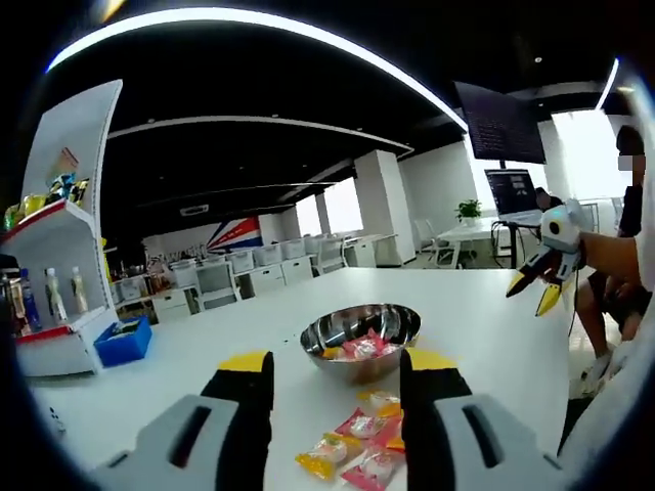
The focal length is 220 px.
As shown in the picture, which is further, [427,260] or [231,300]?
[427,260]

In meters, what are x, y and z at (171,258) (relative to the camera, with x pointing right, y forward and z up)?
(-4.912, 5.087, -0.277)

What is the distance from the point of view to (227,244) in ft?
18.566

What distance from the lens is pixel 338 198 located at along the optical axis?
569.9 centimetres

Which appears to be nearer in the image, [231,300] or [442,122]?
[231,300]

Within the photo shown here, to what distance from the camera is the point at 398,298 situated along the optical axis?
669 mm

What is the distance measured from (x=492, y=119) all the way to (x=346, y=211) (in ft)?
16.271

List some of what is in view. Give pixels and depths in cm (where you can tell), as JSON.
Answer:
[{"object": "steel bowl", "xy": [330, 364], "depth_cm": 25.9}, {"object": "blue box", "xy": [123, 341]}]

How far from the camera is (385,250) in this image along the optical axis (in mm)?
4073

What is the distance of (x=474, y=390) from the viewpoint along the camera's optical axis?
0.690 feet

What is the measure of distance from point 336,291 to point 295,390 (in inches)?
23.73

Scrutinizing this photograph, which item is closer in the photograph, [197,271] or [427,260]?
[197,271]

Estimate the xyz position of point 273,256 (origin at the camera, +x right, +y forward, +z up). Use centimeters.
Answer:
(-73.8, 250.6, -8.6)

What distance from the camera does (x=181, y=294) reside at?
70.02 inches

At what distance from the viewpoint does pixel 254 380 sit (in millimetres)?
77

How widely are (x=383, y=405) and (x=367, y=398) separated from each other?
28 millimetres

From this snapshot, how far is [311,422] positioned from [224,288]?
2.215m

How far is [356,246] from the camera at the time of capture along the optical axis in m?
3.180
